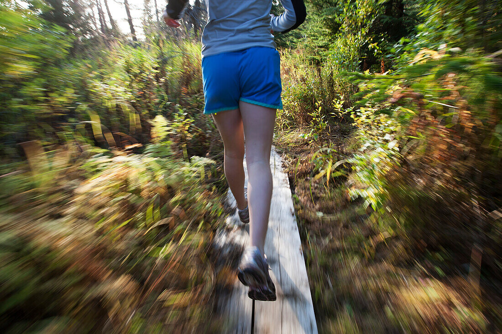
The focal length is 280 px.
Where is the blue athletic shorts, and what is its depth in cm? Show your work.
Pixel: (241, 79)
Opposite edges: (204, 85), (279, 71)
Size in the image = √((279 − 204)² + (85 − 71)²) = 76 px
Physical size ≈ 36.7 cm
Distance = focal length × physical size / size in the image = 280 × 36.7 / 76 = 135.2 cm
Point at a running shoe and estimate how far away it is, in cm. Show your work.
Pixel: (256, 275)
Opposite edges: (247, 249), (265, 300)
Size in the image = √((265 − 247)² + (300 − 249)²) = 54 px
Physical size ≈ 22.8 cm
Distance = focal length × physical size / size in the image = 280 × 22.8 / 54 = 118.2 cm
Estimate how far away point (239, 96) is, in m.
1.41
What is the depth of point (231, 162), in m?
1.63
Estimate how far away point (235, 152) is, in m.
1.61
